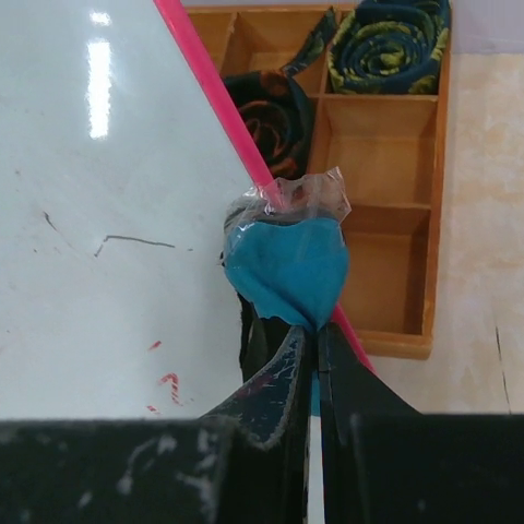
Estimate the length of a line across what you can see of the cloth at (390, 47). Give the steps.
Real size ≈ 8.3 cm
Opposite edges: (332, 47), (445, 47)
Apparent size = 445 - 332 = 113 px
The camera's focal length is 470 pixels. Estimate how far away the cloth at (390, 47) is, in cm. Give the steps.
Depth = focal length * real size / apparent size = 470 * 8.3 / 113 = 34.5 cm
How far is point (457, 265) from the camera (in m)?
0.332
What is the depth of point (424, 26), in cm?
34.7
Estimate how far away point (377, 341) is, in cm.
27.8
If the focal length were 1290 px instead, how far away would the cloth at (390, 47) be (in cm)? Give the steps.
Depth = focal length * real size / apparent size = 1290 * 8.3 / 113 = 94.8 cm
